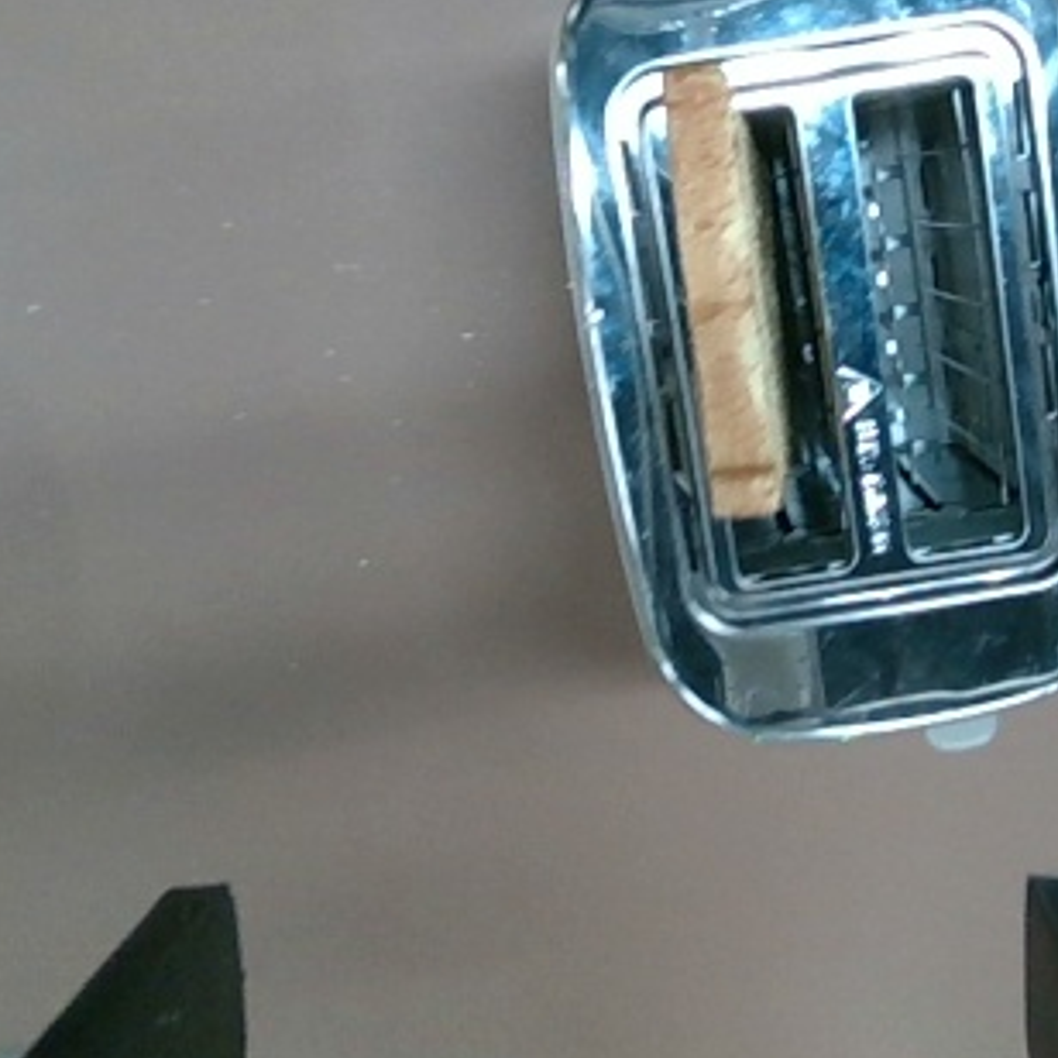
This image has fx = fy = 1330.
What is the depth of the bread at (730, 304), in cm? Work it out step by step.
Real size ≈ 11.4 cm
Edges: (699, 63), (758, 516)
Size in pixels = √((758 − 699)² + (516 − 63)²) = 457 px
Depth = focal length × real size / size in pixels = 1330 × 11.4 / 457 = 33.2 cm
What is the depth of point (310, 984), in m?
0.606
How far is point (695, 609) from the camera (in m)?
0.404
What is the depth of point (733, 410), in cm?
34.1
